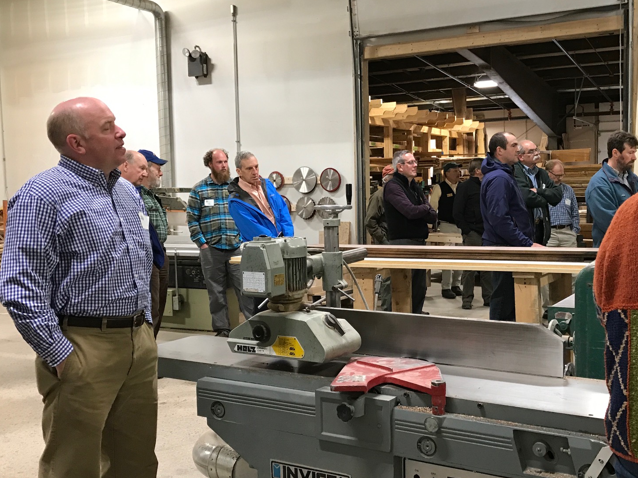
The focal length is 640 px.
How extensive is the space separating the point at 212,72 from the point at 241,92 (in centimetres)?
43

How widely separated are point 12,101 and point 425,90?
6.23 metres

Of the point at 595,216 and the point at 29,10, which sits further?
the point at 29,10

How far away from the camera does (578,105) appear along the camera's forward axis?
12811 millimetres

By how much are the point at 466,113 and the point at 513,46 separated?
1.75m

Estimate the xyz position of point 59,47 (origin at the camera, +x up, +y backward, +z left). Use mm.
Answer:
(2329, -8146, 3154)

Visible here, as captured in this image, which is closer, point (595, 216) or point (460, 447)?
point (460, 447)

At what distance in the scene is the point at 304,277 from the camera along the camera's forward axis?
1793mm

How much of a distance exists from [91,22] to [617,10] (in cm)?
582

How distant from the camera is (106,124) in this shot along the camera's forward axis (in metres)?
1.79

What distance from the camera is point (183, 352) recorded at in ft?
6.56

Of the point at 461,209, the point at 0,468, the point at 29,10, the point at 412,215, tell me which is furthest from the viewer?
the point at 29,10

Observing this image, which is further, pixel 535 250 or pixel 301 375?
pixel 535 250

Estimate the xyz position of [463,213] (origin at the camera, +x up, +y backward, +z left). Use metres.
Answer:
(0.24, -5.89, -1.34)

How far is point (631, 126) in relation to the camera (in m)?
4.82

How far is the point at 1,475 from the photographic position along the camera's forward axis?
2864mm

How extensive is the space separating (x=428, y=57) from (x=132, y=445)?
7.09m

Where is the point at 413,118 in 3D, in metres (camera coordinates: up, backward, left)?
(1.31, -6.95, -1.03)

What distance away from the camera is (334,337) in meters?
1.73

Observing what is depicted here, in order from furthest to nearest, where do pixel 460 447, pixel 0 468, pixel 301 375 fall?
pixel 0 468, pixel 301 375, pixel 460 447

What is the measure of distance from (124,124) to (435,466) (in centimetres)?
682

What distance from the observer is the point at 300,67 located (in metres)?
6.37

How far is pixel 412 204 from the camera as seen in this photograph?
15.7 feet
